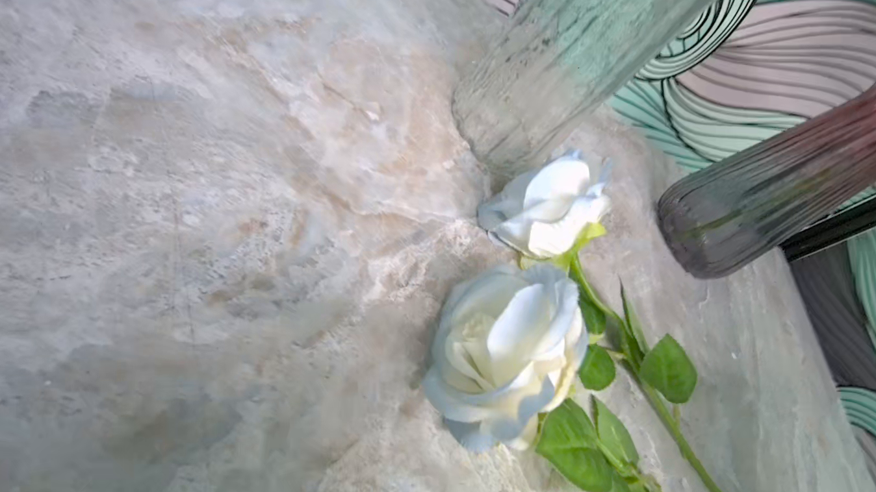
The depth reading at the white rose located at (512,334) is 18.2 cm.
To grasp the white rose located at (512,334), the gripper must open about 6.5 cm.
